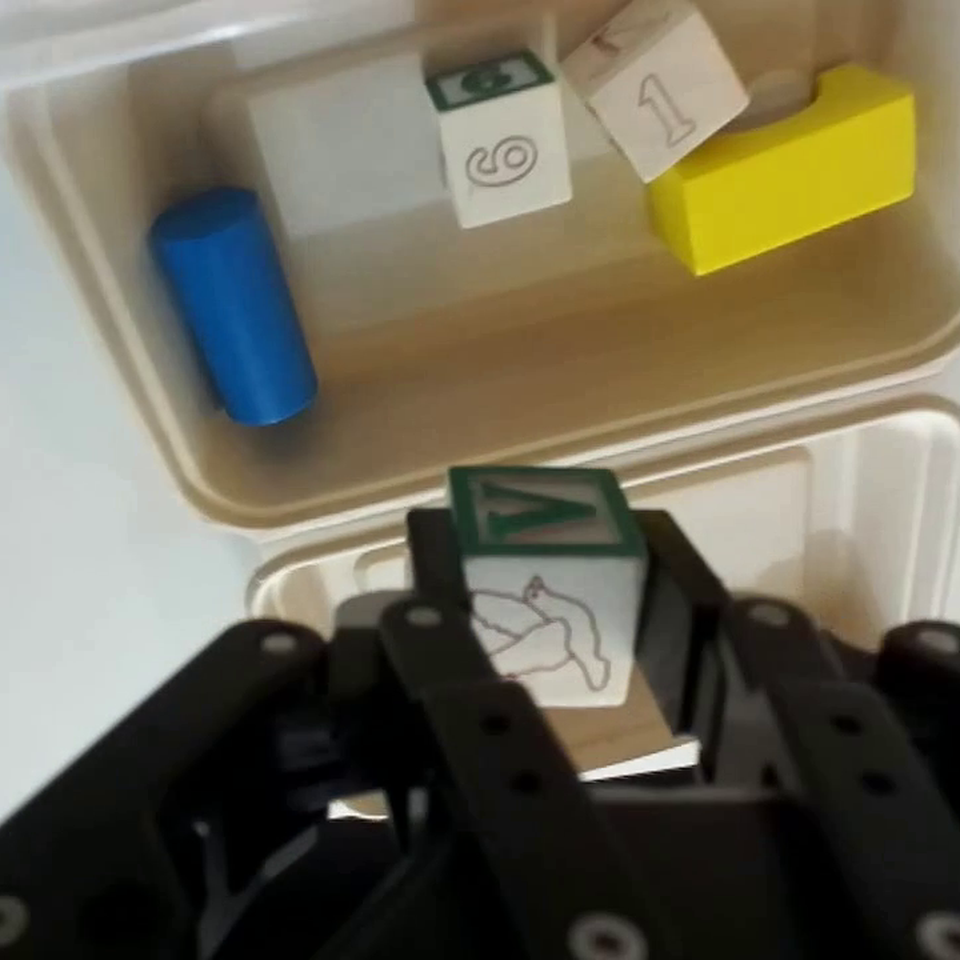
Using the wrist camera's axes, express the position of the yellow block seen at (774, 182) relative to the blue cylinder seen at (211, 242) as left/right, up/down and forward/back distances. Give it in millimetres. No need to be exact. Right: 135 mm, up: 13 mm, back: 7 mm
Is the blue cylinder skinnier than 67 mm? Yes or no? Yes
